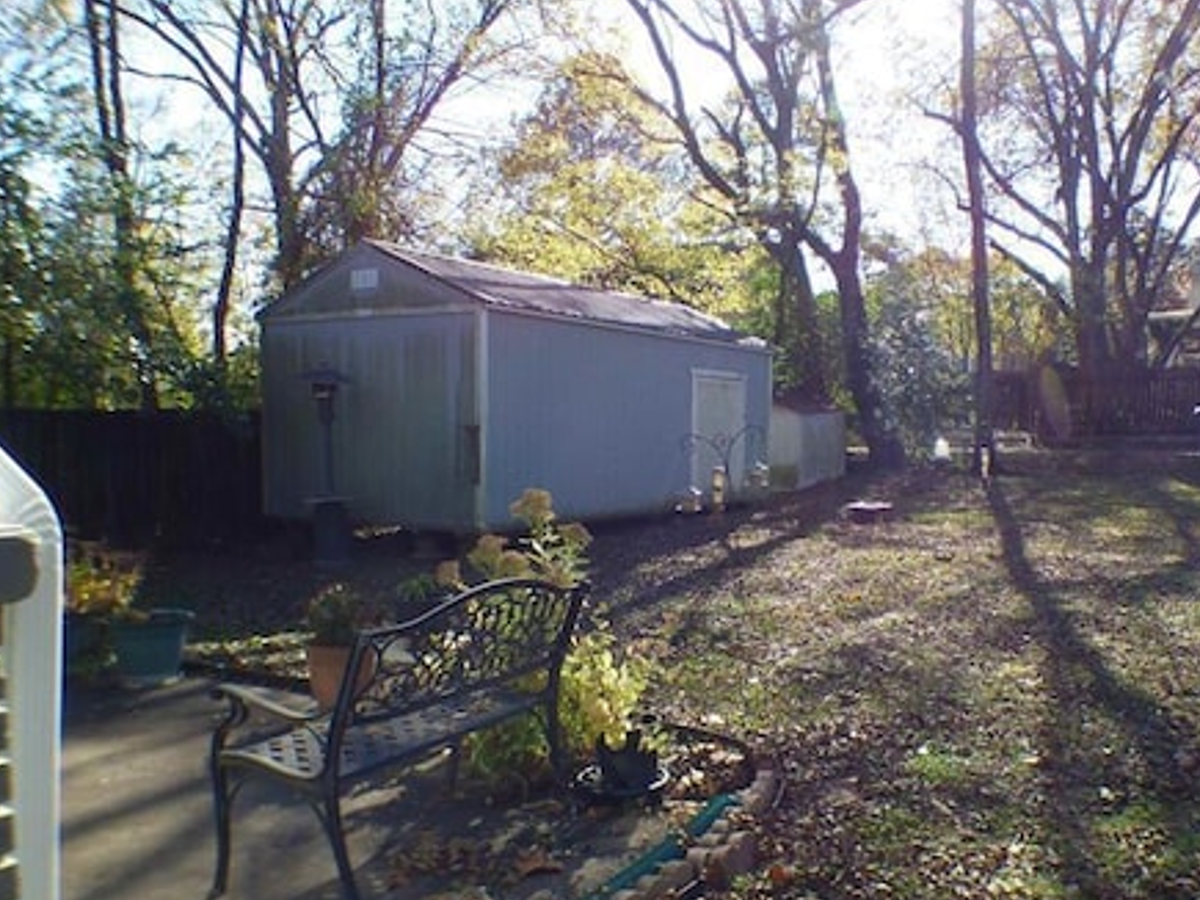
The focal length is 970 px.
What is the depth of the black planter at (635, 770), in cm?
369.3
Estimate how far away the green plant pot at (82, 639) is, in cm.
561.3
